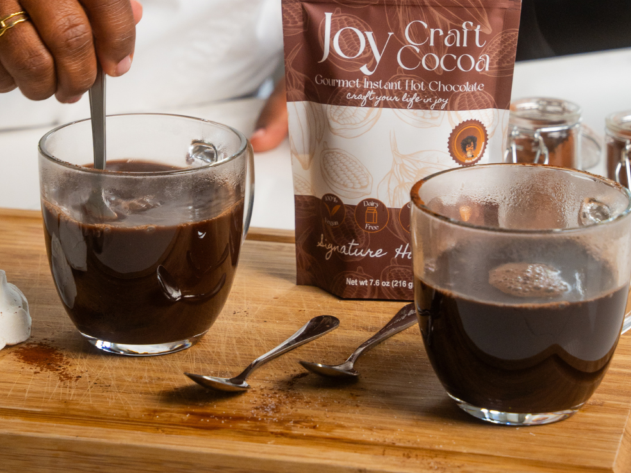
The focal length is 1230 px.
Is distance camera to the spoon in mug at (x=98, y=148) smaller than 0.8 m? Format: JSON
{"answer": true}

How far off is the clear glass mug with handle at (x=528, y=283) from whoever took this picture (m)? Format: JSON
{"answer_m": 0.49}

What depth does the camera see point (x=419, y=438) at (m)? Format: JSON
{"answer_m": 0.51}

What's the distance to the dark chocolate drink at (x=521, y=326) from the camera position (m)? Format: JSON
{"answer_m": 0.50}

